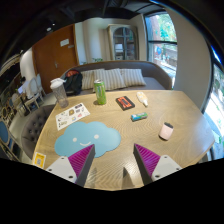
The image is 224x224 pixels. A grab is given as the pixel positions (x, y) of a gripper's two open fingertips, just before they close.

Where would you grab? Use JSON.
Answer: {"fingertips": [[158, 128], [172, 134]]}

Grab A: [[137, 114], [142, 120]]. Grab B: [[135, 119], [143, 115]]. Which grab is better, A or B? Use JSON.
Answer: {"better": "A", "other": "too_narrow"}

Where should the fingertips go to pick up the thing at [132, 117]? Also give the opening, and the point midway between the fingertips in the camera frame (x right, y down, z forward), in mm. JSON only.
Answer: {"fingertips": [[134, 113], [146, 121]], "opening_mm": 83, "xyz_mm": [146, 29, 438]}

